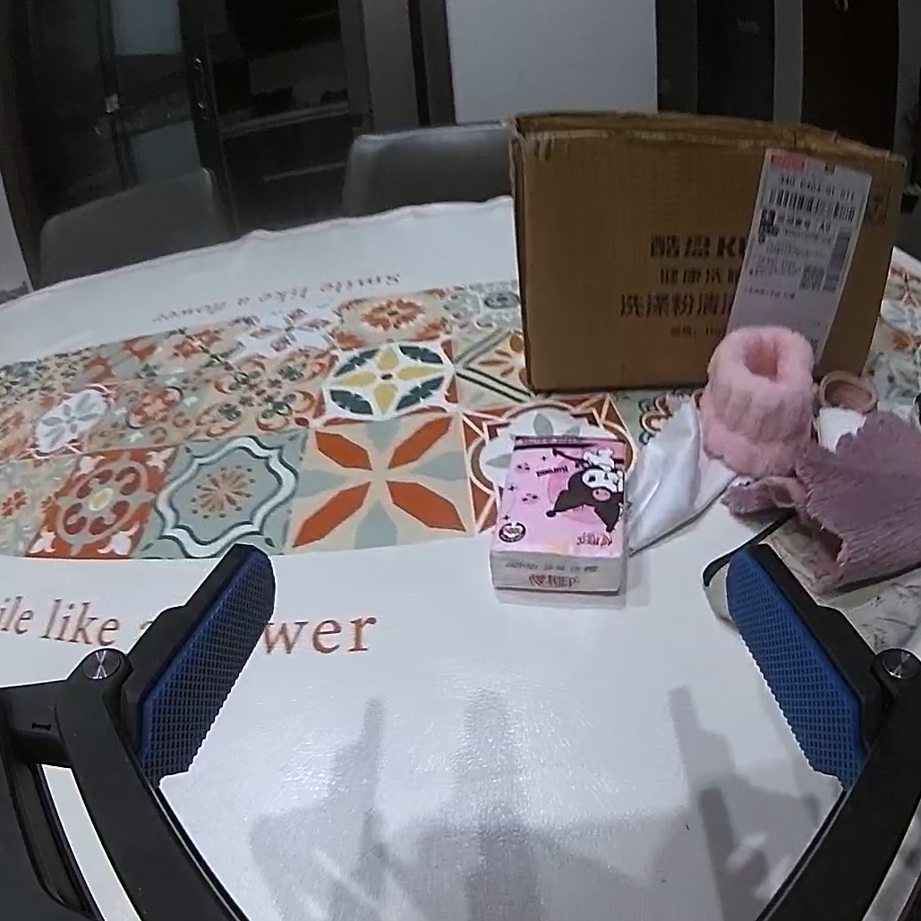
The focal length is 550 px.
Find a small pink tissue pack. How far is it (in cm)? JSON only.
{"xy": [558, 536], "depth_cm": 20.3}
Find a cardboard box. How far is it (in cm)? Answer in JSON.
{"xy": [638, 217], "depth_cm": 26.5}
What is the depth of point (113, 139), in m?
1.314
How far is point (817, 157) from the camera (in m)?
0.239
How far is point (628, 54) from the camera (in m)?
1.306
